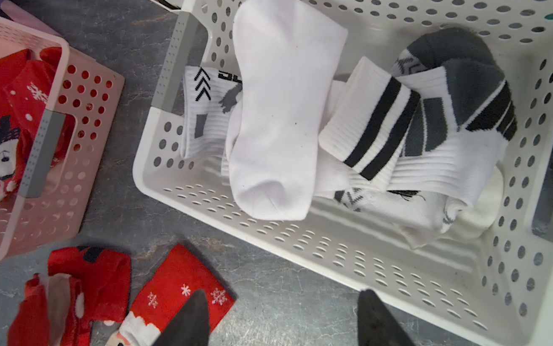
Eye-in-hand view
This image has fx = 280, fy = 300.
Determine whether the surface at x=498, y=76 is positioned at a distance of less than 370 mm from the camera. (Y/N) Y
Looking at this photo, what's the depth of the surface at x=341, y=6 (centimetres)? 24.5 cm
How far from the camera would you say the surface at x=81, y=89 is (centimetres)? 29.1 cm
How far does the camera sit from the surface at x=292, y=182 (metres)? 0.202 m
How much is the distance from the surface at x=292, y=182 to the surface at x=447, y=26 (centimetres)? 17.7 cm
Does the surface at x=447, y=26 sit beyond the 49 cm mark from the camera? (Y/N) N
